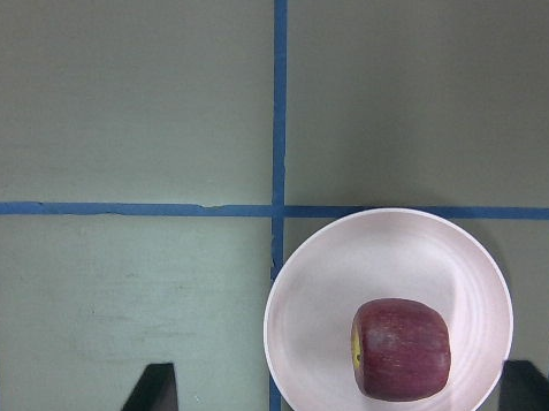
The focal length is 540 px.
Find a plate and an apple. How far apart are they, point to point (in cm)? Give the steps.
Plate: pixel (382, 253), depth: about 43.9 cm
Apple: pixel (399, 341), depth: about 37.3 cm
Difference across the image: about 6.0 cm
Depth difference = 43.9 - 37.3 = 6.6 cm
Straight-line distance = sqrt(difference across the image^2 + depth difference^2) = sqrt(6.0^2 + 6.6^2) = 8.9 cm
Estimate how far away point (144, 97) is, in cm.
41.7
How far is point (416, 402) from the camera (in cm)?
45.7
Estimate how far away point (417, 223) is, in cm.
42.1
